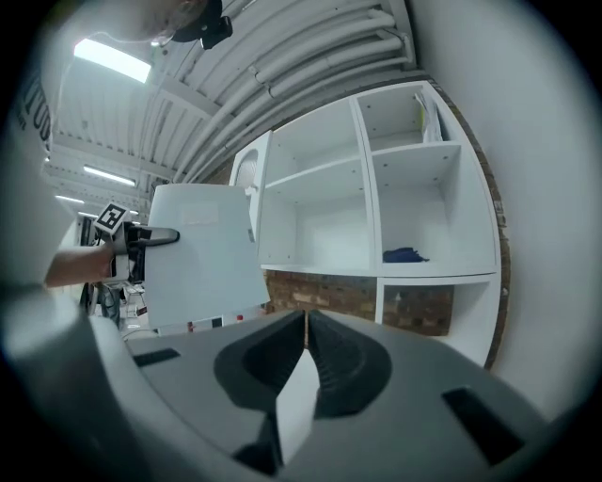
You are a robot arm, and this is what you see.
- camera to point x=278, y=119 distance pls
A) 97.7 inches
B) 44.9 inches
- B) 44.9 inches
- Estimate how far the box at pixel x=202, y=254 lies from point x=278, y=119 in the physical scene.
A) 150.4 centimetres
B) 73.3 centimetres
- A) 150.4 centimetres
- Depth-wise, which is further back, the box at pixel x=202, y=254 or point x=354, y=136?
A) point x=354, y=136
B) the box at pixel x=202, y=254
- A) point x=354, y=136
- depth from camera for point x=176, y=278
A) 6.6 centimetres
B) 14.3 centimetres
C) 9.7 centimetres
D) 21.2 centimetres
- D) 21.2 centimetres
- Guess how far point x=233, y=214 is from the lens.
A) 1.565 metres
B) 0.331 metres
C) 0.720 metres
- B) 0.331 metres
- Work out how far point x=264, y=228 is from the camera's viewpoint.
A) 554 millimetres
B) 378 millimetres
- A) 554 millimetres
